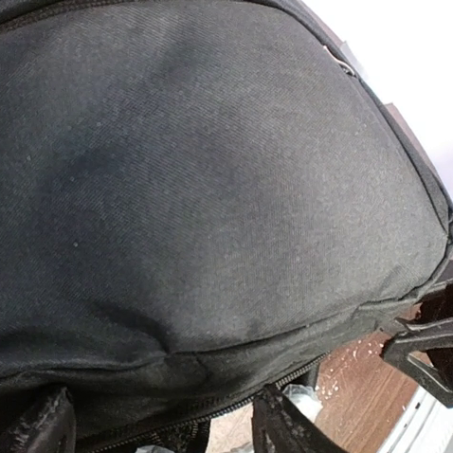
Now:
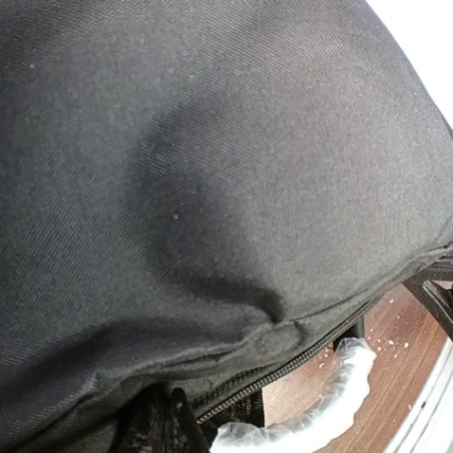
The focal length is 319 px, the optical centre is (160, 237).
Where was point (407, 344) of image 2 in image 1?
hidden
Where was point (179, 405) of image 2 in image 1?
on the gripper
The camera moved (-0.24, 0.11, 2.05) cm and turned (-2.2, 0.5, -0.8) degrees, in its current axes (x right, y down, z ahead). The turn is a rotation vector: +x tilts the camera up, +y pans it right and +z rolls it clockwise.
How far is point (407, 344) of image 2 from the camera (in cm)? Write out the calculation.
Same point in image 1: hidden, so can't triangulate
Depth ~ 24.9 cm
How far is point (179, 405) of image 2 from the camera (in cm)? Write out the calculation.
Same point in image 1: it moves with the camera, so can't triangulate
Depth ~ 7.9 cm
